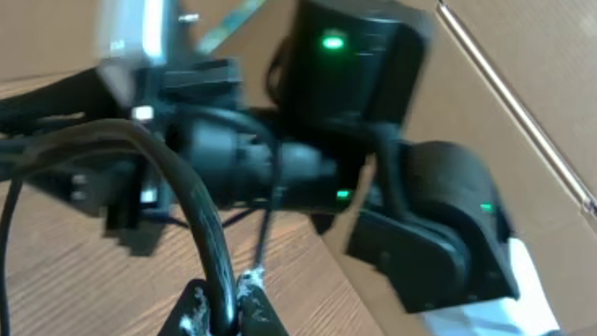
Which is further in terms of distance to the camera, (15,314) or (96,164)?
(15,314)

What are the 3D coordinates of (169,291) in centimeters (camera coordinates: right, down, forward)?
(-18.1, 17.2, 73.7)

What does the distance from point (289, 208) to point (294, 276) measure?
0.689 m

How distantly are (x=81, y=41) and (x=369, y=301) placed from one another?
72.8 cm

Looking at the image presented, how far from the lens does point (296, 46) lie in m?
0.258

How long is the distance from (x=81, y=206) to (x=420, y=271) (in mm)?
173

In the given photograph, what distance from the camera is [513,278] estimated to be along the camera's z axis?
277mm

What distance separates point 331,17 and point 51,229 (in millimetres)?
537

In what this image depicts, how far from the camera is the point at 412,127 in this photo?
3.160ft

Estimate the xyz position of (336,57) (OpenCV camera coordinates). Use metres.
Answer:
(0.018, -0.053, 0.251)

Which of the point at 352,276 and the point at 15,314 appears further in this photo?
the point at 352,276

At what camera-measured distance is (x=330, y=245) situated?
109.0cm

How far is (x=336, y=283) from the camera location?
3.451 ft

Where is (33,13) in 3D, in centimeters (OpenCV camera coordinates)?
(-32.5, -18.8, 59.9)

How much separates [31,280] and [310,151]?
0.463 metres

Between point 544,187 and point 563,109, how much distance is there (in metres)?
0.129

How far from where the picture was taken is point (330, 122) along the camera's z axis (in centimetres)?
27.2

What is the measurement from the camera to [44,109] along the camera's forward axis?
0.792ft

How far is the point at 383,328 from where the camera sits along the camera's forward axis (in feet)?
3.568

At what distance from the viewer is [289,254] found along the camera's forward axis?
988 millimetres

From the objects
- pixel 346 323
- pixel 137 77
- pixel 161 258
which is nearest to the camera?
pixel 137 77

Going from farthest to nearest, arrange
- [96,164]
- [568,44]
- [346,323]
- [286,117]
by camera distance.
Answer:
[346,323], [568,44], [286,117], [96,164]

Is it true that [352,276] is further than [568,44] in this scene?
Yes
